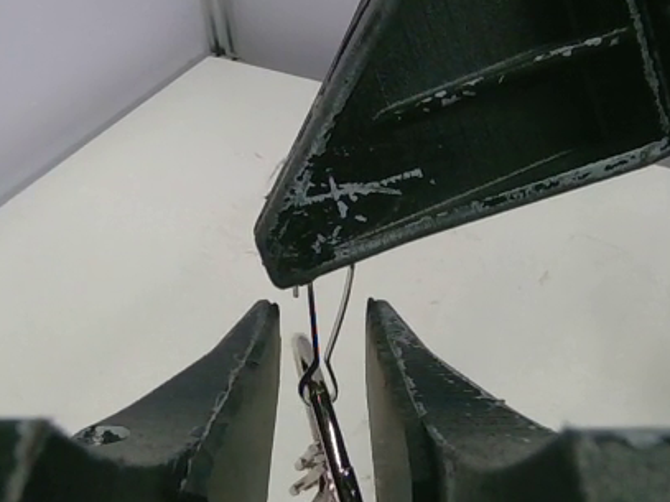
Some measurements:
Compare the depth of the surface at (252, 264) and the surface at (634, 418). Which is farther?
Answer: The surface at (252, 264)
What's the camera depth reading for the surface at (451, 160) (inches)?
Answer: About 5.0 inches
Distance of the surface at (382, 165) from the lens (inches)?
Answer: About 5.0 inches
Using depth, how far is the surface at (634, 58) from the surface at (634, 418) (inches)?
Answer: About 16.0 inches
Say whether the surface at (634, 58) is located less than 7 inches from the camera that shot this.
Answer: Yes
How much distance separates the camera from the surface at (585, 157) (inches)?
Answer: About 4.9 inches
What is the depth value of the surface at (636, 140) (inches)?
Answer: About 4.8 inches
